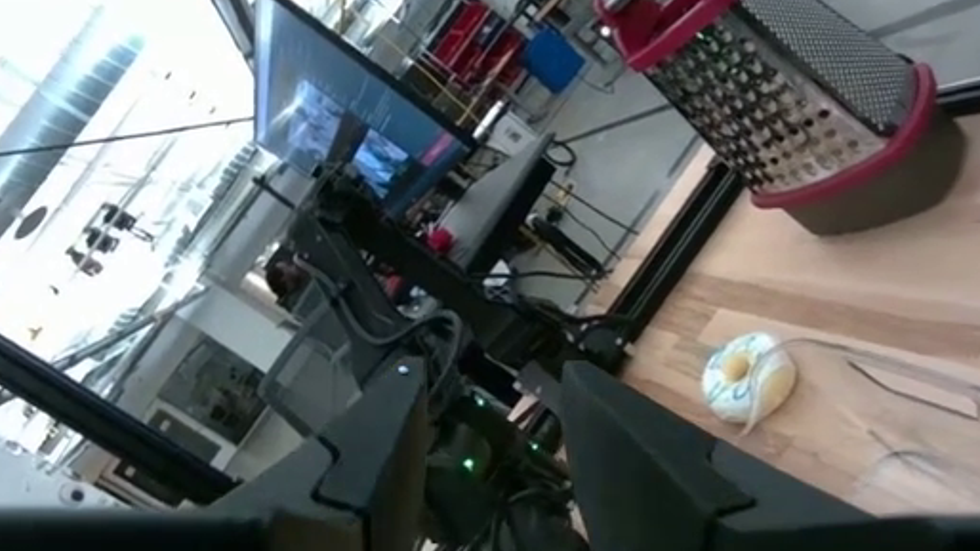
(1) the white-iced donut at x=731, y=380 how wide
[millimetres]
Solution: 76
(2) Kindly provide the distance between the white-iced donut at x=731, y=380 and the grater at x=807, y=103. [millimetres]
Solution: 235
